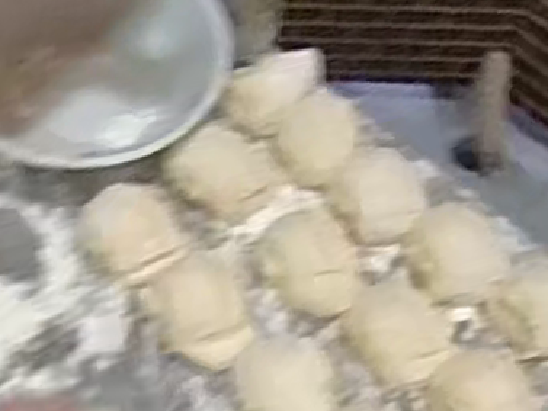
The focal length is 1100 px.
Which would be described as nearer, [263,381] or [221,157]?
[263,381]

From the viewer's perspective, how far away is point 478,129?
1593 mm

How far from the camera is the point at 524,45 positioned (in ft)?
4.866

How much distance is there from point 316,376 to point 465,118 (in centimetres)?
110.7

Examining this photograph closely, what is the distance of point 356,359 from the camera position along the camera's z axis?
1.934 ft

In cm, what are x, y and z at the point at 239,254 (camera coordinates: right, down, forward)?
(-1.9, 2.7, 60.7)

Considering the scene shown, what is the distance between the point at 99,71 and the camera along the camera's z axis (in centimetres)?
64.1

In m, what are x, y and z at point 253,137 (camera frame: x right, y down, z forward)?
(-0.012, -0.040, 0.653)

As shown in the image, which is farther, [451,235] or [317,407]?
[451,235]

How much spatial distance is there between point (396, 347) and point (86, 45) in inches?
9.64

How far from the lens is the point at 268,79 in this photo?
65.4 cm

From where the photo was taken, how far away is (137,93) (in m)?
0.643

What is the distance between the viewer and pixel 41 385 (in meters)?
0.555

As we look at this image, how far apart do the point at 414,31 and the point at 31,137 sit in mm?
985

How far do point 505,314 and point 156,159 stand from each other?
20.7cm

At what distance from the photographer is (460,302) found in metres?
0.610

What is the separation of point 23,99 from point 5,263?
3.89 inches

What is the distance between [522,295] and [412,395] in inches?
3.10

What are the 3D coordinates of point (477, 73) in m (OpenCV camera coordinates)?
(0.279, -0.183, 1.571)

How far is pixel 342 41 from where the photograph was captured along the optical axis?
5.175ft
